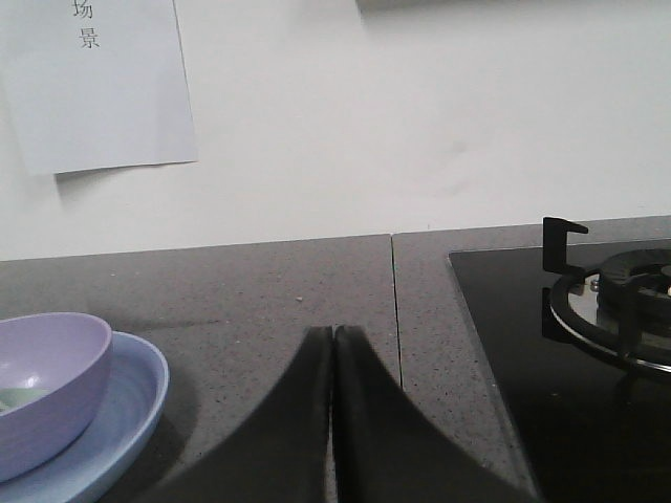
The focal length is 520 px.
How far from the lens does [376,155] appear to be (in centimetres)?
63.7

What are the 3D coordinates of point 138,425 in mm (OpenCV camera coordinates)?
(-116, 113, 309)

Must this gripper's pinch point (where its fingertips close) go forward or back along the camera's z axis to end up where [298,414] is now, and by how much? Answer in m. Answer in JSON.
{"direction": "back", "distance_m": 0.041}

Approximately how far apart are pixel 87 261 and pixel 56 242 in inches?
2.53

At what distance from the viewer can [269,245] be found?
673 mm

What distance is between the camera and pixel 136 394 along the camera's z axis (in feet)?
1.104

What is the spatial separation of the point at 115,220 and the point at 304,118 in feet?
0.955

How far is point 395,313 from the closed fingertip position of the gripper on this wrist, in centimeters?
33.3

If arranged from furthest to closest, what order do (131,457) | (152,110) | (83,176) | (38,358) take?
(83,176), (152,110), (38,358), (131,457)

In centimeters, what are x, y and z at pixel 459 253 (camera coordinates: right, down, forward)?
(13.8, 1.9, 57.0)

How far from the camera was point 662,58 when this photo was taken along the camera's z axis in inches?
22.69

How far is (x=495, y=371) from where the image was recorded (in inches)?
13.51

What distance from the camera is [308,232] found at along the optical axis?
0.676 metres

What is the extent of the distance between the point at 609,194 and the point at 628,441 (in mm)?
430

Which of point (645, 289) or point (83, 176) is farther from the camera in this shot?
point (83, 176)

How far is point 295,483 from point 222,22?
0.624 metres

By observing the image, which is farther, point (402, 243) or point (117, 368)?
point (402, 243)

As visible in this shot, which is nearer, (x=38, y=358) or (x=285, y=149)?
(x=38, y=358)

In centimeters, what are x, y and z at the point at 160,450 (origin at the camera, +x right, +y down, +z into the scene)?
(-10.1, 12.5, 30.4)

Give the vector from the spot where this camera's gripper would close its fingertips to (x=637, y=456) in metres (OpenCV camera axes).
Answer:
(0.149, 0.079, 0.137)

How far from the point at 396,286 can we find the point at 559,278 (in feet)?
0.476

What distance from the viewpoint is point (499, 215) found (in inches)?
25.41

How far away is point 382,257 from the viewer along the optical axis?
58.8cm

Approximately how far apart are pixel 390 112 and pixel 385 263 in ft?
0.612

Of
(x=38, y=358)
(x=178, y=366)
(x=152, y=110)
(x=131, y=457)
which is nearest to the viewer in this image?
(x=131, y=457)

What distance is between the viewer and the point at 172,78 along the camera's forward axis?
627 mm

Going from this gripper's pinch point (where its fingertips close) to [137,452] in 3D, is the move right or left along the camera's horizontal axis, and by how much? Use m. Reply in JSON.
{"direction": "left", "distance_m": 0.102}
